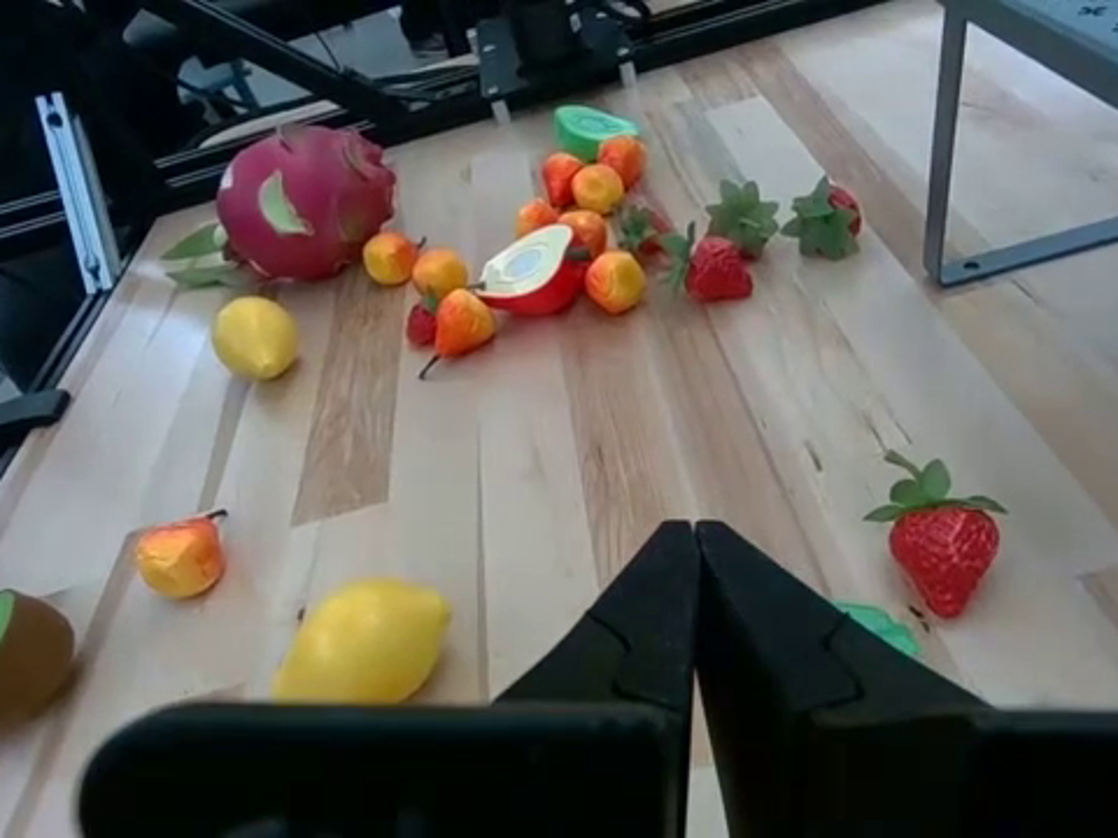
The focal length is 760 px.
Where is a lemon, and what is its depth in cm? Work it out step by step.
Pixel: (366, 648)
Endpoints: (293, 639), (440, 644)
Span in the image = sqrt((440 - 293)**2 + (644 - 639)**2) = 147 px
Actual span ~ 4.8 cm
Depth = focal length * actual span / span in the image = 760 * 4.8 / 147 = 24.8 cm
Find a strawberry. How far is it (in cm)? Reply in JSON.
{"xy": [944, 534], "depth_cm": 23.3}
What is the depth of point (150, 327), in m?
0.501
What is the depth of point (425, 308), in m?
0.409
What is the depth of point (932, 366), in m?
0.322
